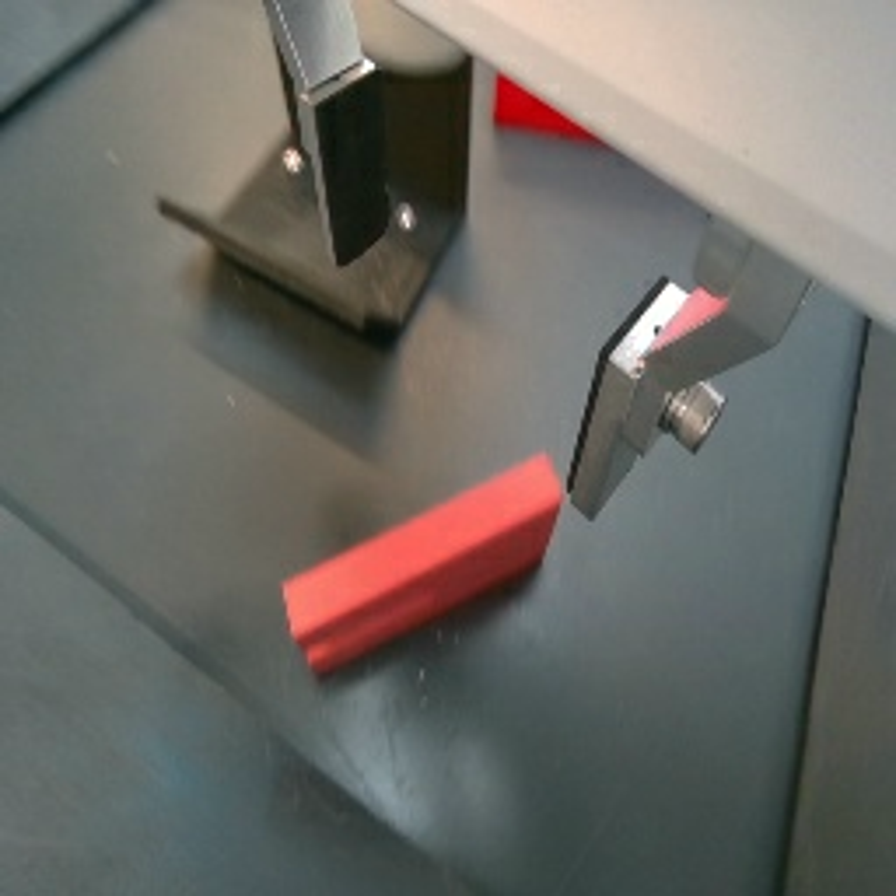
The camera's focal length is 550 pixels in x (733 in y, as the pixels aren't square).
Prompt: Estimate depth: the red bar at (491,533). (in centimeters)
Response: Roughly 19.2 centimeters.

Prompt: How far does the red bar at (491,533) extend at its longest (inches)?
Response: Roughly 3.9 inches.

